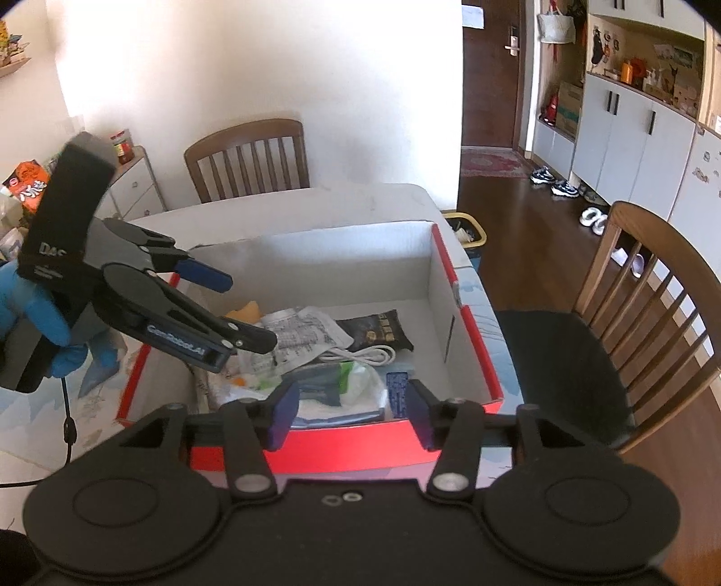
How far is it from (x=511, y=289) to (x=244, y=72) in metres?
1.43

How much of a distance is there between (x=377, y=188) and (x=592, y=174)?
6.614 ft

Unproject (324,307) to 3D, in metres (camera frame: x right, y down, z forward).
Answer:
(-0.035, -0.002, 0.403)

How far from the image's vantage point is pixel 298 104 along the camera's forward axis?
103.4 centimetres

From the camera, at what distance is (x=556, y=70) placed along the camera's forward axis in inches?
71.13

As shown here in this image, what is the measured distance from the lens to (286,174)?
1.19 m

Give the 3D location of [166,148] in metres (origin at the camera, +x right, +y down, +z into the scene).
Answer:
(-0.754, -0.646, 1.096)

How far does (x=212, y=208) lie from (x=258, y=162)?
0.62 metres

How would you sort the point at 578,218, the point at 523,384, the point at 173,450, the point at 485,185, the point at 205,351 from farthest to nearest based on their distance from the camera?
the point at 485,185 → the point at 578,218 → the point at 523,384 → the point at 205,351 → the point at 173,450

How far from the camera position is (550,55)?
5.711ft

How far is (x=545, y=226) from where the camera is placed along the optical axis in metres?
1.78

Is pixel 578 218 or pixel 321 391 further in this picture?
pixel 578 218

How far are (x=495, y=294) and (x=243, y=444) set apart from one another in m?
1.52

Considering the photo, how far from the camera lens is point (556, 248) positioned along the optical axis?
1620mm

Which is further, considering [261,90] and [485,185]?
[485,185]

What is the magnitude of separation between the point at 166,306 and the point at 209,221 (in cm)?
50.3

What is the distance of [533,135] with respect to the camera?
7.601 feet

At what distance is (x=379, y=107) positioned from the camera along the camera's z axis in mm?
1055

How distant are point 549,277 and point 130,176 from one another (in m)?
1.91

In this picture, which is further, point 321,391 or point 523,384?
point 523,384

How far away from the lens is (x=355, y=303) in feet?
1.32

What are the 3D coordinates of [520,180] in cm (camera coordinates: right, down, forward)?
(127.5, -97.8, 220.5)

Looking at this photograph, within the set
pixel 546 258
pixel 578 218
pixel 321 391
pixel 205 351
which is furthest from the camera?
pixel 578 218
